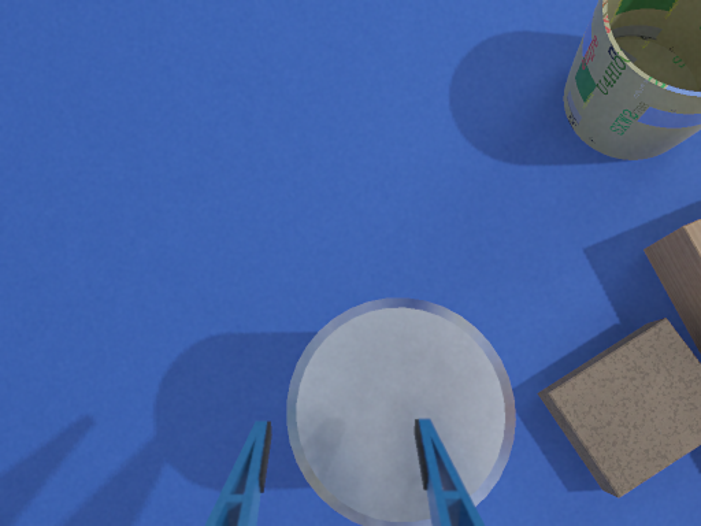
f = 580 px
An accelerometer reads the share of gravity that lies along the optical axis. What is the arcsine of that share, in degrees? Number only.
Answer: 77
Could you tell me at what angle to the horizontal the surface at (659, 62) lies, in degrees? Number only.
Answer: 0
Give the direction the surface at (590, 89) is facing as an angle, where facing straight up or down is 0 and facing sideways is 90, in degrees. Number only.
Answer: 87
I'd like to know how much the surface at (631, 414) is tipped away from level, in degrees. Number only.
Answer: 0
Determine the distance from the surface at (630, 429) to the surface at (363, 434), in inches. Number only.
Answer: 5.7
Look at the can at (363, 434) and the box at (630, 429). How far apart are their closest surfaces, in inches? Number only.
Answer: 1.2
